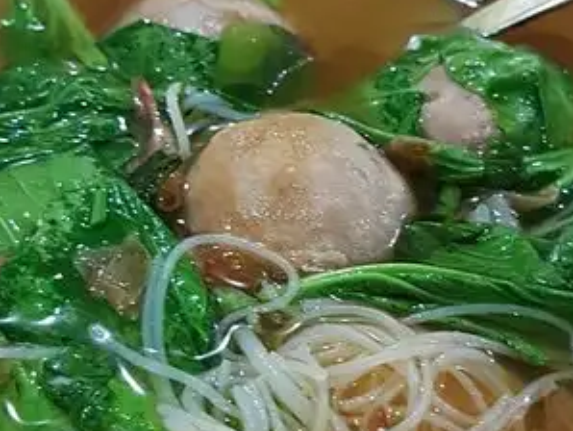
(1) Along whichever side is longest, how long is the meatball near (x=298, y=191)?
Solution: Roughly 3.9 cm
(2) Estimate depth: the meatball near (x=298, y=191).
Solution: Roughly 34.4 cm
